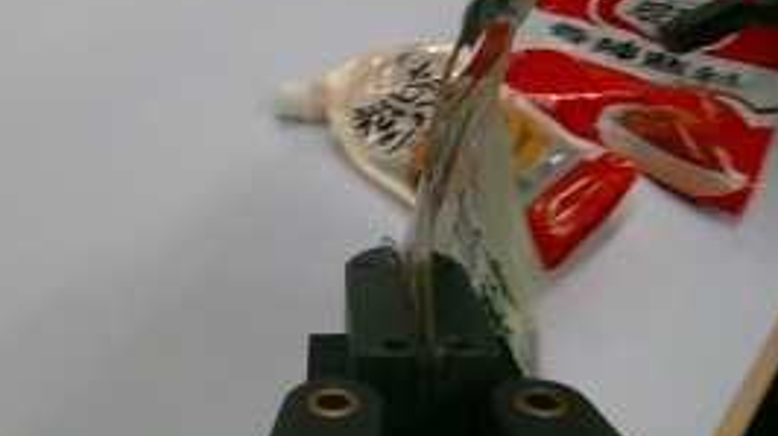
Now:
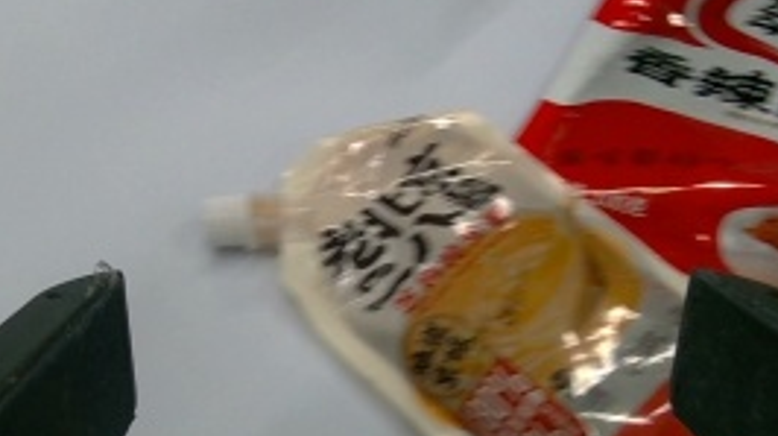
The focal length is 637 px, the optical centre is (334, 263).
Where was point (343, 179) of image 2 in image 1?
[368, 81]
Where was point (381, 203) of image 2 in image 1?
[392, 97]
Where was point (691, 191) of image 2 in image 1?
[582, 97]
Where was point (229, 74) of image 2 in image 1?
[280, 17]
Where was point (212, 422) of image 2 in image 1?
[289, 210]
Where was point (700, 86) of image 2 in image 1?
[595, 47]
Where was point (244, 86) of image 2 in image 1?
[292, 25]
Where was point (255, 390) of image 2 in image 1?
[316, 194]
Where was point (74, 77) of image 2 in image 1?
[165, 10]
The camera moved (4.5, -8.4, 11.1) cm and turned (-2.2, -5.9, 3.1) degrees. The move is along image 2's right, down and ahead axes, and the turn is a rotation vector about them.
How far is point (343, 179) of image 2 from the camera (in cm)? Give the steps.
In image 1: (368, 81)
Lens distortion: small
With the camera's turn undone = (368, 81) rotated by (2.2, 5.9, -3.1) degrees = (424, 49)
Disparity in y = 49 - 179 = -130 px
Pixels from centre = 49 - 263 = -214 px
Depth = (focal length * move down - pixels from centre * move ahead) / disparity = (637 * (-8.4) - (-214) * 11.1) / (-130) = (-5350.8 - (-2375.4)) / (-130) = -2975.4 / (-130) = 22.9 cm
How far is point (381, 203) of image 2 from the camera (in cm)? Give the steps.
In image 1: (392, 97)
Lens distortion: small
With the camera's turn undone = (392, 97) rotated by (2.2, 5.9, -3.1) degrees = (450, 63)
Disparity in y = 63 - 203 = -140 px
Pixels from centre = 63 - 263 = -200 px
Depth = (focal length * move down - pixels from centre * move ahead) / disparity = (637 * (-8.4) - (-200) * 11.1) / (-140) = (-5350.8 - (-2220)) / (-140) = -3130.8 / (-140) = 22.4 cm
